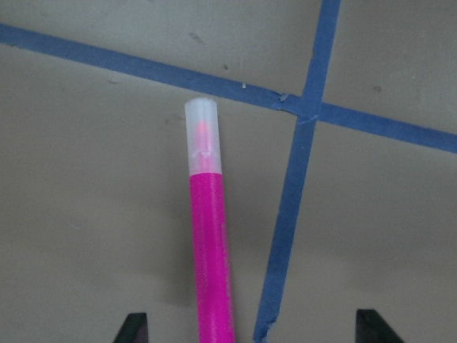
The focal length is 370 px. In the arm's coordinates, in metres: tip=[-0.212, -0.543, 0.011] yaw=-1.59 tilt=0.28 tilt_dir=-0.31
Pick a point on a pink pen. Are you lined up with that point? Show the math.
Pink pen: at (216, 332)
Spot straight below the gripper: (245, 317)
Offset right in the image ≈ -0.014 m
Offset up in the image ≈ -0.004 m
Image right, in the arm's axes = (cos(yaw), sin(yaw)) = (cos(-1.59), sin(-1.59)) = (-0.019, -1.000)
Image up, in the arm's axes = (-sin(yaw), cos(yaw)) = (1.000, -0.019)
Move = offset right · image right + offset up · image up = -0.014 · (-0.019, -1.000) + (-0.004) · (1.000, -0.019) = (-0.004, 0.014) m
New position = tip + move = (-0.212, -0.543) + (-0.004, 0.014) = (-0.216, -0.529) m
Length of the move = √((-0.004)² + 0.014²) = 0.015 m
Lined up (within 0.02 m)? 0.015 < 0.02, so yes
